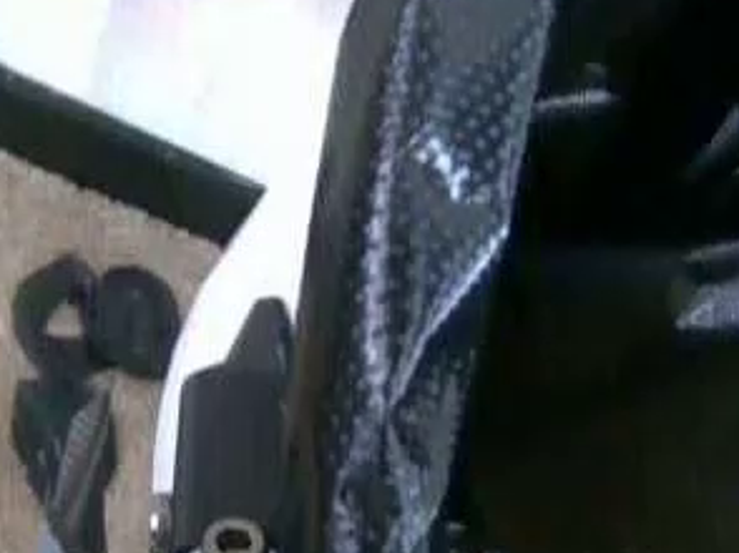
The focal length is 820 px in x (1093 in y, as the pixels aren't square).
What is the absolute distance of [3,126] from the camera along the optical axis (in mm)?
479

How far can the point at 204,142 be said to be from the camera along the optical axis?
50.8 cm

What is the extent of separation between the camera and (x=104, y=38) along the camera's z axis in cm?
44.9

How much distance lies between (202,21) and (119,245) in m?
0.136

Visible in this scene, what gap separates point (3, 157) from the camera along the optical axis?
49.0 centimetres

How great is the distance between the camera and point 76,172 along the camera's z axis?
50.9cm

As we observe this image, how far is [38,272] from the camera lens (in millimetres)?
479

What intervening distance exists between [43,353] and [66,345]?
15mm

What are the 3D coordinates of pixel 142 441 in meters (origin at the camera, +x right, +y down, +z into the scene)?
(-0.138, 0.075, 0.476)

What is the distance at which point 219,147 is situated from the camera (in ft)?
1.677

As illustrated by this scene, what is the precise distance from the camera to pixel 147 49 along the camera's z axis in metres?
0.456

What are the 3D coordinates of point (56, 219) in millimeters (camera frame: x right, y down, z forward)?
(-201, -28, 499)

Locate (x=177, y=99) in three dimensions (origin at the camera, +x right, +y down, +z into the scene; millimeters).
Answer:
(-116, -80, 483)

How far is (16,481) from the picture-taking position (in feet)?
1.393
